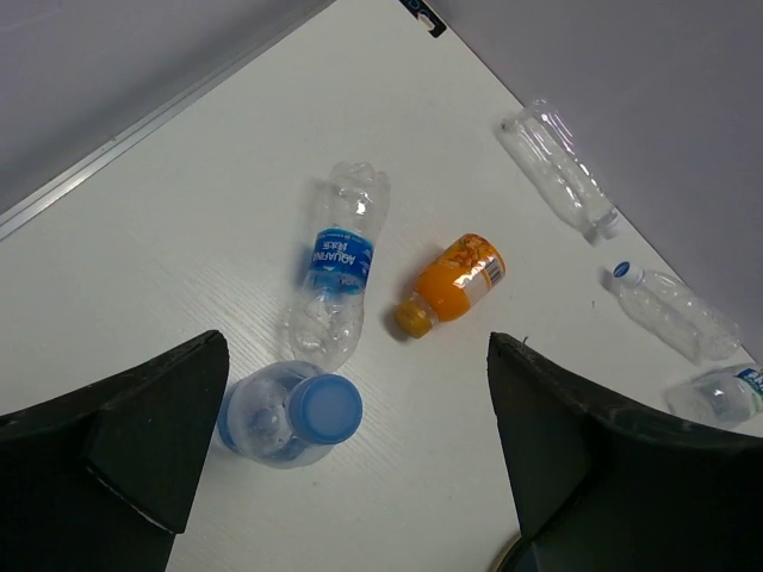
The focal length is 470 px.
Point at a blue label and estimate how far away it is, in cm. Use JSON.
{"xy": [340, 265], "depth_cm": 41.9}
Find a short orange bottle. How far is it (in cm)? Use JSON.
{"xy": [467, 271], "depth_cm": 46.3}
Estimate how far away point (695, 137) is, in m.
0.566
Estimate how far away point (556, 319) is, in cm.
58.8
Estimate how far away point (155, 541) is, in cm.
10.2
